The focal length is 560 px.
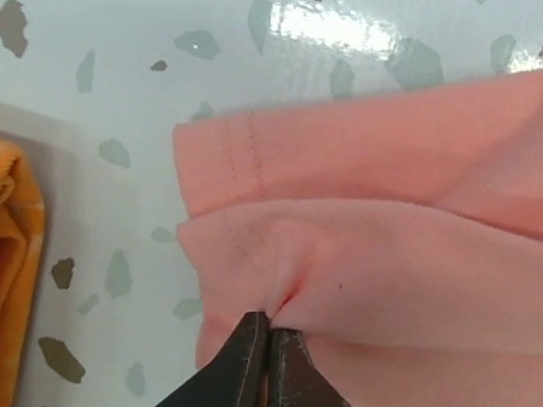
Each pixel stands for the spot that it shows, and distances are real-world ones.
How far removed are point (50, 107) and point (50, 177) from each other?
0.02m

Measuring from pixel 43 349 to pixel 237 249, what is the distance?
95 mm

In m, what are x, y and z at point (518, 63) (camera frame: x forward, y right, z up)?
(0.140, 0.063, 0.036)

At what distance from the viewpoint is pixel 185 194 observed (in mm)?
166

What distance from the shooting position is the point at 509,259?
136 mm

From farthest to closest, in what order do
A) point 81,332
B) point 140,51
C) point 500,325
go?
point 81,332
point 140,51
point 500,325

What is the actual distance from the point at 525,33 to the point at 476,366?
0.09 m

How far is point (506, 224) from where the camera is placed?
14.1 cm

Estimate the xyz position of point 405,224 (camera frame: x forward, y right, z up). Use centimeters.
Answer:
(14.2, 3.5, -0.5)

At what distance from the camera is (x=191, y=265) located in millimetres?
179

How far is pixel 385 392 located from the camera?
0.15 metres

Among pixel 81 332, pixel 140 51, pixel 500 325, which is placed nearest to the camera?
pixel 500 325

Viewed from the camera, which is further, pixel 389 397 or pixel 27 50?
pixel 27 50

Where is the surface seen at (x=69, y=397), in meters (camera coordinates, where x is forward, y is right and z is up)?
(0.203, -0.074, -0.071)

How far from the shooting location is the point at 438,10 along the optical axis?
14.4cm

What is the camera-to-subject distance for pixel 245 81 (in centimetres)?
16.3

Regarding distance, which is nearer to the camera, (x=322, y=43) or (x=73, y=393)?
(x=322, y=43)

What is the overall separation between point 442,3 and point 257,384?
0.11m

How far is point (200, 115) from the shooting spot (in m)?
0.17

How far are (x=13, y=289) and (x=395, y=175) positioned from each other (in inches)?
5.06

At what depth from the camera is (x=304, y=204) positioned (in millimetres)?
151

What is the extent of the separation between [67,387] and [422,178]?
147 mm

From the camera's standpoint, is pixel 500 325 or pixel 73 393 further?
pixel 73 393
